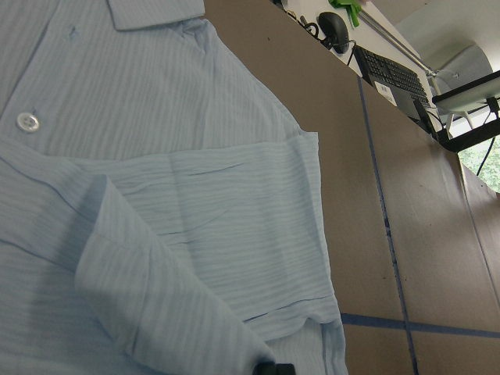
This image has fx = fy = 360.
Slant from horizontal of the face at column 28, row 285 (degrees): 5 degrees
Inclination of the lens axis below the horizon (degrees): 41 degrees
